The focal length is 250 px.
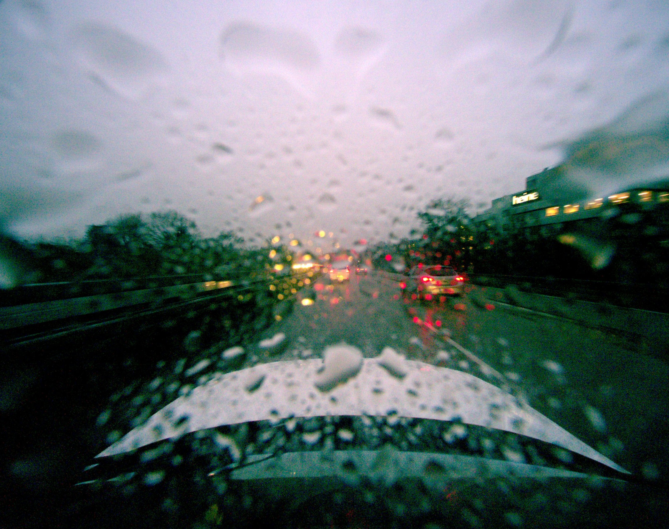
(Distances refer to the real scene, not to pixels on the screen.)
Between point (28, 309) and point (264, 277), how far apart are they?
27.2 feet

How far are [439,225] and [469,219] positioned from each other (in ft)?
11.4

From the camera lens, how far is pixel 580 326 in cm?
579

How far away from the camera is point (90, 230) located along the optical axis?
20.6 meters

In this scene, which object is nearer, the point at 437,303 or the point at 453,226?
the point at 437,303

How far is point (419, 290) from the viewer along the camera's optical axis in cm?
919

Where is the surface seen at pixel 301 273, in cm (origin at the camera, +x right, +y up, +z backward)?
(-324, -91, -2158)

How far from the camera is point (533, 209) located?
55.9 meters

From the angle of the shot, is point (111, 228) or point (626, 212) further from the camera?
point (626, 212)

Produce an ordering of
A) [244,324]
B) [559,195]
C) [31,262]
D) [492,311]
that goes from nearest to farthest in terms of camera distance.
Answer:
1. [244,324]
2. [492,311]
3. [31,262]
4. [559,195]

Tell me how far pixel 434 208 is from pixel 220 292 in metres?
26.4

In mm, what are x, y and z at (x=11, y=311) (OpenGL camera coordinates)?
(-3164, -464, -2417)

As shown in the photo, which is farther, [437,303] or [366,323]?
[437,303]

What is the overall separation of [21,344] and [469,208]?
1249 inches

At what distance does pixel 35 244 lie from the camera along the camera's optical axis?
40205 mm

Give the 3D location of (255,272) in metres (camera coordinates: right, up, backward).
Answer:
(-3.12, -0.34, -9.32)

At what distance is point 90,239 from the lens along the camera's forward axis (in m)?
20.6

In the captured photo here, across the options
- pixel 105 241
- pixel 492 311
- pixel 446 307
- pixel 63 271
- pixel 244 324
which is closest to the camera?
pixel 244 324

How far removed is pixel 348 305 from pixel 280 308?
11.9m

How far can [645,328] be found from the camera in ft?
18.5

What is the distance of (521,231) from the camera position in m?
42.1

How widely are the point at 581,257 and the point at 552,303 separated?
31.4 metres

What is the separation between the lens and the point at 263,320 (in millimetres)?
7080
